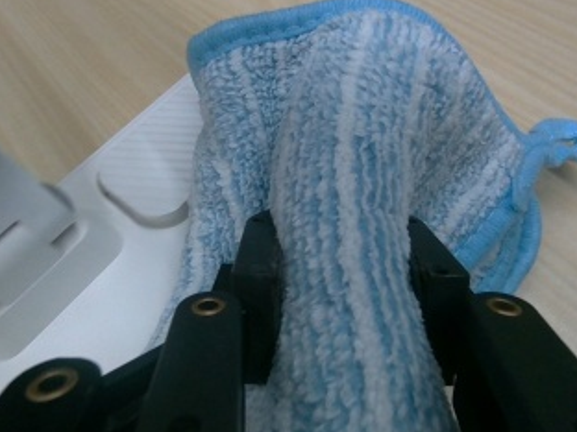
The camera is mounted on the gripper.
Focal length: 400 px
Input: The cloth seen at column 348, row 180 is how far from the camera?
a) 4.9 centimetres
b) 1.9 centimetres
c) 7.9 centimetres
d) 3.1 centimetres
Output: c
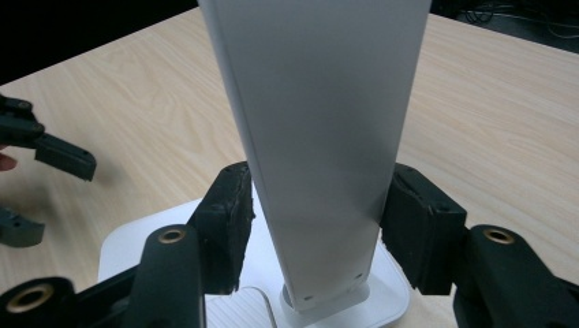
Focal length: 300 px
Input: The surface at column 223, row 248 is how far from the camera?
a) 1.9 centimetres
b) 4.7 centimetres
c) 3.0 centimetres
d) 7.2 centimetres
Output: d
